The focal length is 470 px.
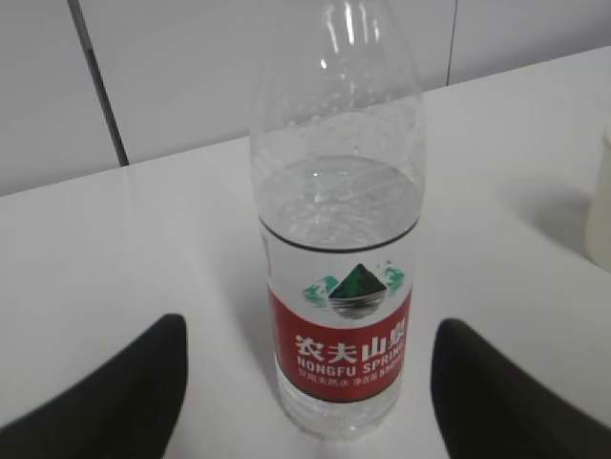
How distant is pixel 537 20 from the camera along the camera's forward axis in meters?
0.619

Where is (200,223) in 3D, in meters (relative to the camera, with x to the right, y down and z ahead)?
(-0.085, 0.008, 0.379)

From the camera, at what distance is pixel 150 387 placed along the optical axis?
92 mm

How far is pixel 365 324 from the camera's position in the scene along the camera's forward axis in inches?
6.85

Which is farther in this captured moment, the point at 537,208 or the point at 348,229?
the point at 537,208

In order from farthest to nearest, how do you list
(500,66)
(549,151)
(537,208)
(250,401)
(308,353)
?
(500,66) → (549,151) → (537,208) → (250,401) → (308,353)

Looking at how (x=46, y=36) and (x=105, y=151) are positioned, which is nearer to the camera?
(x=46, y=36)

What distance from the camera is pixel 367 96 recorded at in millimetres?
559

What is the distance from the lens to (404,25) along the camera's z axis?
1.744ft

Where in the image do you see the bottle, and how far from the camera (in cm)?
(339,286), 16.1 cm

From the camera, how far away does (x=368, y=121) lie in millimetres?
520

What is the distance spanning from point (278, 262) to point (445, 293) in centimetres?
17.0

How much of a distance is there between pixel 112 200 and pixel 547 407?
0.399 meters

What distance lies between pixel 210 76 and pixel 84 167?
15.0cm

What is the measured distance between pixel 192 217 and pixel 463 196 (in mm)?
224

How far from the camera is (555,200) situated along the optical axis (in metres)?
0.378

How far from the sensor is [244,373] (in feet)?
0.851

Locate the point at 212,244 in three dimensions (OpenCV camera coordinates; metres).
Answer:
(-0.071, 0.023, 0.355)
